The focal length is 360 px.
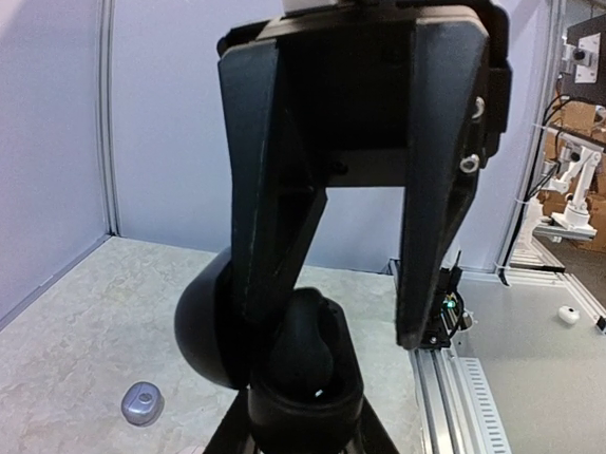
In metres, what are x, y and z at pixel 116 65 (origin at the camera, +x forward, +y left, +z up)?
(0.736, 0.455, 0.391)

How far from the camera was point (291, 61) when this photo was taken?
0.336 feet

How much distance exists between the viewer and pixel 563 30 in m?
0.571

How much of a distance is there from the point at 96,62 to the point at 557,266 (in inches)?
54.22

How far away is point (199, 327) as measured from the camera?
0.217ft

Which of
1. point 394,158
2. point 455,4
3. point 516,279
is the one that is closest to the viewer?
point 455,4

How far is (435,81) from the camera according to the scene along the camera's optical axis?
7.5 centimetres

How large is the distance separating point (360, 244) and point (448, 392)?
434 millimetres

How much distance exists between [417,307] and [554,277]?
1.027 meters

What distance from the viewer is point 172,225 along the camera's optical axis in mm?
880

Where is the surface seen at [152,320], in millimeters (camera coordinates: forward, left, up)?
(576, 261, -164)

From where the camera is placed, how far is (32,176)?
22.57 inches

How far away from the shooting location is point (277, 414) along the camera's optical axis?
0.061 m

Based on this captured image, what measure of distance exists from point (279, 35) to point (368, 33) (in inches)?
1.05

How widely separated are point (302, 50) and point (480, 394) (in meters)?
0.561

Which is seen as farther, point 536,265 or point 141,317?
point 536,265

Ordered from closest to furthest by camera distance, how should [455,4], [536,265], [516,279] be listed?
[455,4], [516,279], [536,265]

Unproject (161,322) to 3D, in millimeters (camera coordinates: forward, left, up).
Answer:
(574, 245, -166)

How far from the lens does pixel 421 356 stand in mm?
556

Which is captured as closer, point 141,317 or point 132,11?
point 141,317

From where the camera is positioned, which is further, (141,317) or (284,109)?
(141,317)

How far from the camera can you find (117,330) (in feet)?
1.763

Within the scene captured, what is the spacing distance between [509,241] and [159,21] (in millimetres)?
982
